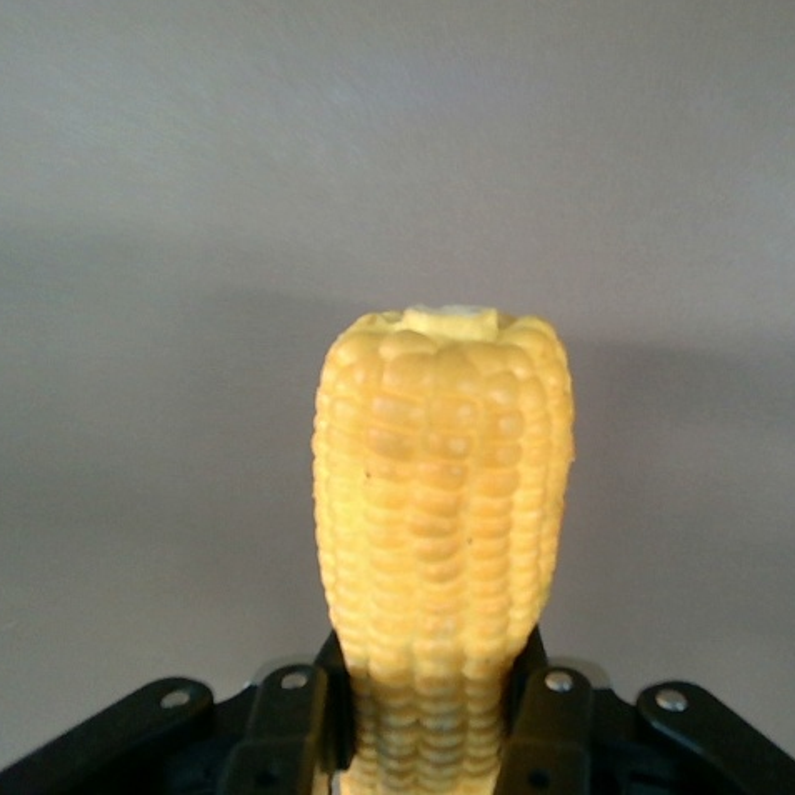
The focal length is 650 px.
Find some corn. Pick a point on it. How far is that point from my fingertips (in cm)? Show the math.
Where the fingertips would meet: pixel (445, 632), depth ≈ 16.4 cm
Corn: pixel (444, 424), depth ≈ 10.6 cm
Forward = object depth − fingertip depth = 10.6 − 16.4 = -5.8 cm
Right of the fingertips ≈ 0.4 cm
Down from the fingertips ≈ -5.5 cm
Total distance = √(forward² + right² + down²) = √((-5.8)² + 0.4² + (-5.5)²) = 8.0 cm
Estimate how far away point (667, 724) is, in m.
0.103
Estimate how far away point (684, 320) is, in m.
0.222
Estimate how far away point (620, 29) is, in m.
0.201
